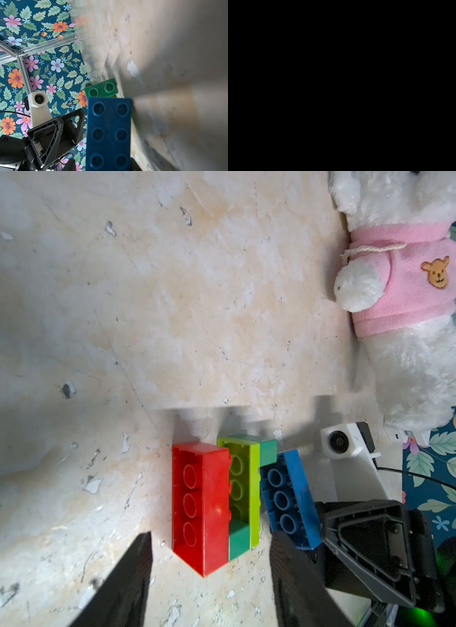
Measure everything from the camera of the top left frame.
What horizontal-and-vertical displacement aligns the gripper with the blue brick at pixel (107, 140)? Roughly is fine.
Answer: Adjust 1 cm to the right and 3 cm up.
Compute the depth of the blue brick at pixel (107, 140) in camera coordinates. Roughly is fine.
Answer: Roughly 8 cm.
